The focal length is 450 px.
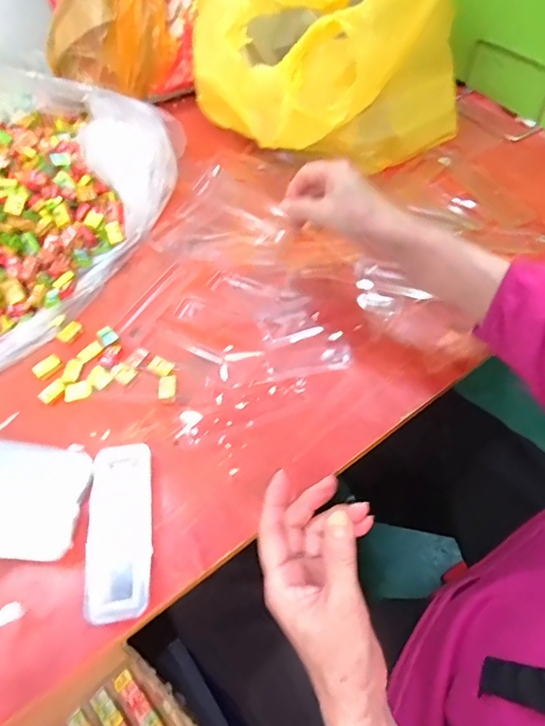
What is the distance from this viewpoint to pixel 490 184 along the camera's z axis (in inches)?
24.48

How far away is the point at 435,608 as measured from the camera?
1.533 feet

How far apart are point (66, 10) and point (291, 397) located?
66.1 cm

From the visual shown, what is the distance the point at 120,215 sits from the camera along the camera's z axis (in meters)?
0.578

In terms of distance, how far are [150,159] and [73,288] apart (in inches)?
8.35

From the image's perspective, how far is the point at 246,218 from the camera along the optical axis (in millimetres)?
575

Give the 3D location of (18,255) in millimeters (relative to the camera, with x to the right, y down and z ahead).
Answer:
(-304, -128, 547)

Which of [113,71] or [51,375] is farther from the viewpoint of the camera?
[113,71]

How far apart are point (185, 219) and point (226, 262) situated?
94 mm

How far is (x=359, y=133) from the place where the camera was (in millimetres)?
598

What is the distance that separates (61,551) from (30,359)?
0.218 metres

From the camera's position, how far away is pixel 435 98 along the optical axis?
2.066 ft

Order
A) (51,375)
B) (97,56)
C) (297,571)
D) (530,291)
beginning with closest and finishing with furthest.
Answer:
(297,571) < (530,291) < (51,375) < (97,56)

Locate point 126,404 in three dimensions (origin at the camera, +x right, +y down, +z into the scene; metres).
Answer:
(-0.150, 0.043, 0.467)

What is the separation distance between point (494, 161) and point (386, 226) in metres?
0.352

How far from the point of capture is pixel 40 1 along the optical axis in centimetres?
74.9

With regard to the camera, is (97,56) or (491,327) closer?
(491,327)

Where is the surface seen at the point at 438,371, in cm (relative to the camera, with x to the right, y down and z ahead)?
(17.0, 0.8, 45.7)

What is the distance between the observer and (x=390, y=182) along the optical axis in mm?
611

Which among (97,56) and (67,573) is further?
(97,56)

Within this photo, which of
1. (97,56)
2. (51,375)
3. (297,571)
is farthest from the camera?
(97,56)

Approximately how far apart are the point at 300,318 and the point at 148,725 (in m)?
0.615

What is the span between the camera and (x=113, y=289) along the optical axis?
0.561m
